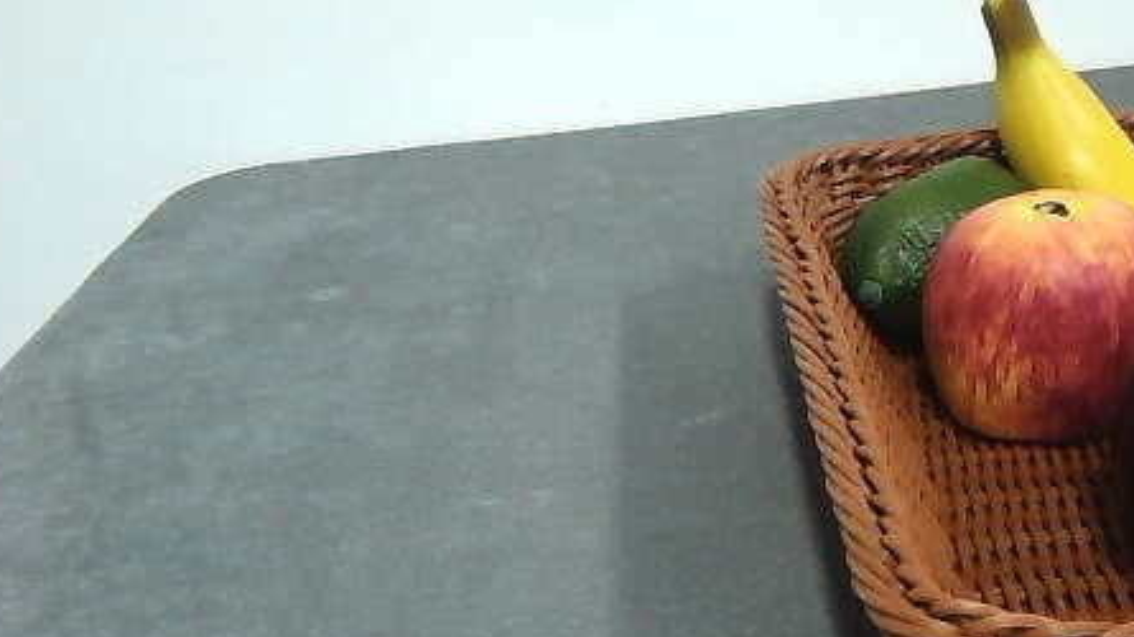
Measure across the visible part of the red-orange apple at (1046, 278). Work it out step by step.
Real size ≈ 7.2 cm
Endpoints: (1046, 189), (1046, 439)
Apparent size = 439 - 189 = 250 px
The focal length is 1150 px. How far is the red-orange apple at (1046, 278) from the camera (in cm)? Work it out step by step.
Depth = focal length × real size / apparent size = 1150 × 7.2 / 250 = 33.1 cm
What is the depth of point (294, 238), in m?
0.610
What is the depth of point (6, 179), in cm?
70.4
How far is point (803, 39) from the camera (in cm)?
69.1
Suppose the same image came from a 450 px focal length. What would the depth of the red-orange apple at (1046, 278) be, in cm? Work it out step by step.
Depth = focal length × real size / apparent size = 450 × 7.2 / 250 = 13.0 cm
